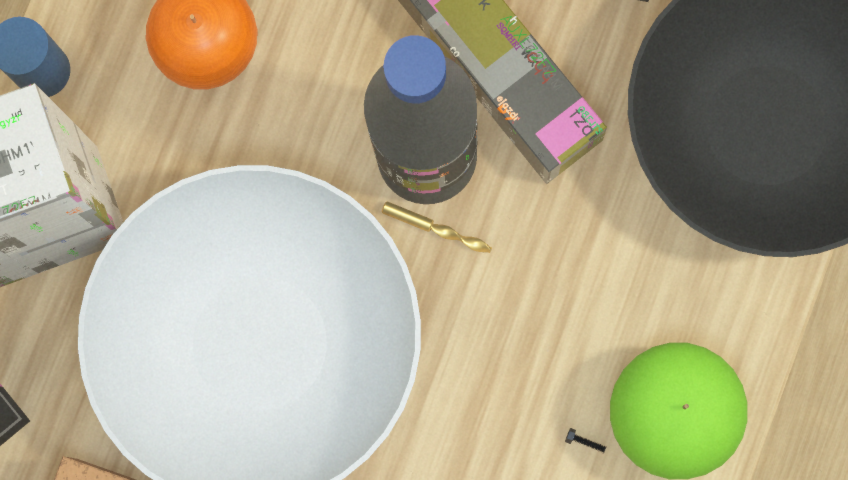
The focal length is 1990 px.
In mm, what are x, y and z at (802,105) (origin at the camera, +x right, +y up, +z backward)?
(225, 80, -1184)

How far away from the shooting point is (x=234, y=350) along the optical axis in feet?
3.845

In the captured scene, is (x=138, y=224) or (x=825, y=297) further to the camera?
(x=825, y=297)

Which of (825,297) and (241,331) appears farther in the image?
(825,297)

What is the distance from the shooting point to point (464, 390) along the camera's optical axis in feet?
3.835

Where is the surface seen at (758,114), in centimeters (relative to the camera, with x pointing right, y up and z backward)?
(19.9, 7.5, -118.4)

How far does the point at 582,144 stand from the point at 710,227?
0.286 feet

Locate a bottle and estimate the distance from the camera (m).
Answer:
(422, 122), 1.014 m

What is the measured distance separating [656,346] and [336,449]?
19.1 centimetres

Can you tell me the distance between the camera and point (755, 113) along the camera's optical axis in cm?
118.4

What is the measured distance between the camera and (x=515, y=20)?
1.158 meters

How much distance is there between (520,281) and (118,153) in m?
0.253

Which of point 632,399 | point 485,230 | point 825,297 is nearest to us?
point 632,399

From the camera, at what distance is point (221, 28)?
3.758 feet

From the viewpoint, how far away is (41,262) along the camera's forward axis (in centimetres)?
115.8

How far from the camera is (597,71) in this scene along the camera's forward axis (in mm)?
1194

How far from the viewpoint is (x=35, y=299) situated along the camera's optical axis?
118.4cm

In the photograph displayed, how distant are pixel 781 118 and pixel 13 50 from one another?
1.479ft
